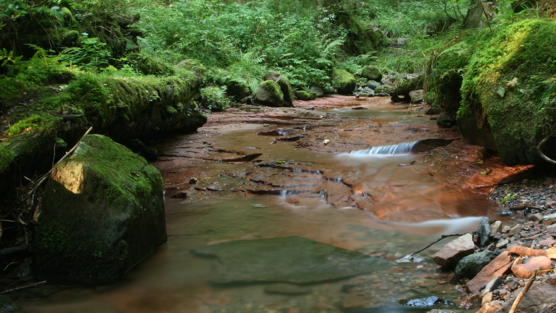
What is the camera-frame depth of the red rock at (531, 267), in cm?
296.3
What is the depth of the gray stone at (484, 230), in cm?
387.5
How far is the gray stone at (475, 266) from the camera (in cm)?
338.1
